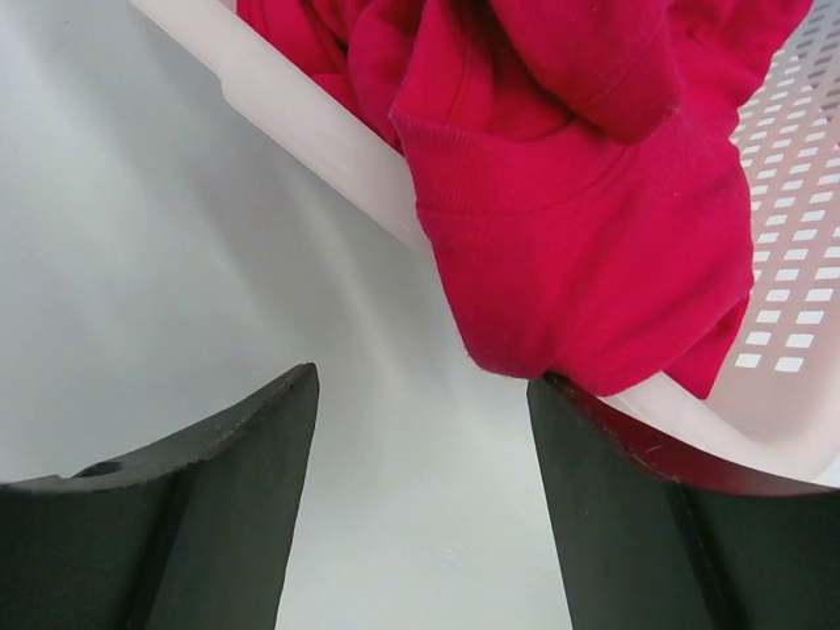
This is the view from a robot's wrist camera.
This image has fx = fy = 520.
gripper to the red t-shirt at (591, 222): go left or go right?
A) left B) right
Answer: B
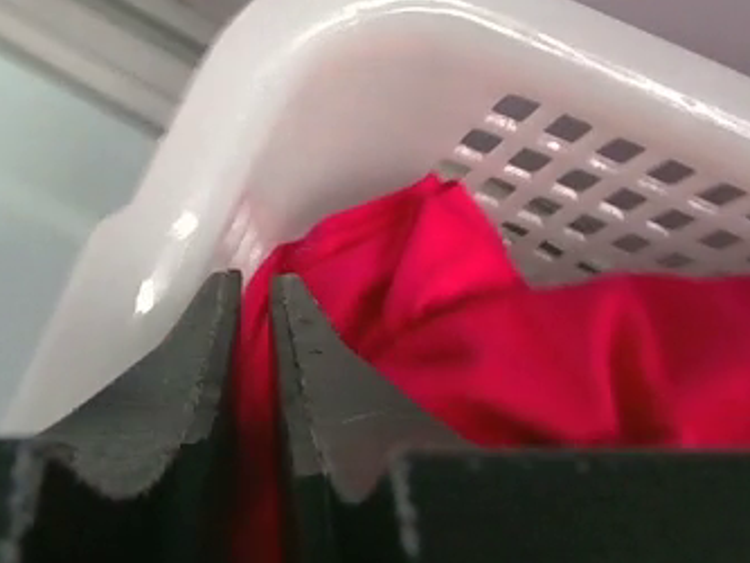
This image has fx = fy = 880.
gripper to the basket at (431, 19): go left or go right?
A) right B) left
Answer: A
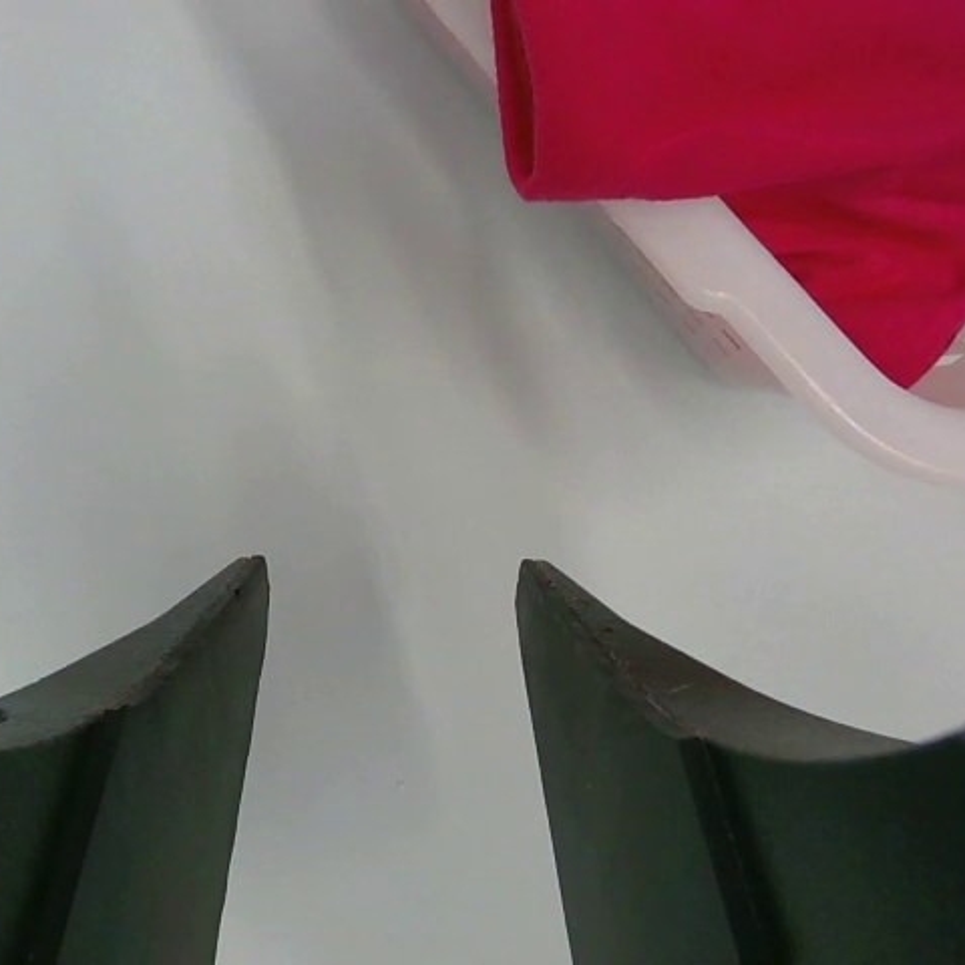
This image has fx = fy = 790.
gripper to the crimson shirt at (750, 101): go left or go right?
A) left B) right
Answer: B
